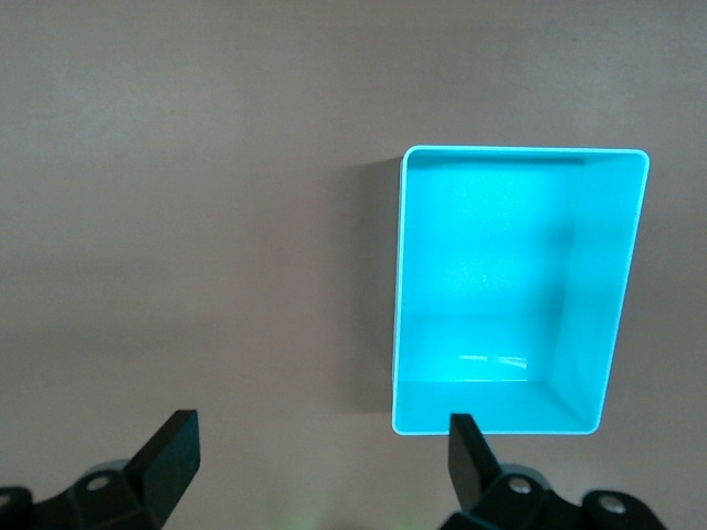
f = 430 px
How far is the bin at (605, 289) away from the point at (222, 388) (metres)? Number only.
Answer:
0.493
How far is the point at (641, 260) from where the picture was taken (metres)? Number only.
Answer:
0.536
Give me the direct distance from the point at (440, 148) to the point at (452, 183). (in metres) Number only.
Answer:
0.100
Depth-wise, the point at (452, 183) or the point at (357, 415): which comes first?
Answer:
point at (452, 183)
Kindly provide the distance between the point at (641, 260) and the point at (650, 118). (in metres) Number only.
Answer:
0.171
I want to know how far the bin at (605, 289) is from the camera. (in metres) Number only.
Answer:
0.472
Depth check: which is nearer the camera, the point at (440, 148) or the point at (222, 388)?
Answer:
point at (440, 148)
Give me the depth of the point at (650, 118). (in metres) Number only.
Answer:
0.491
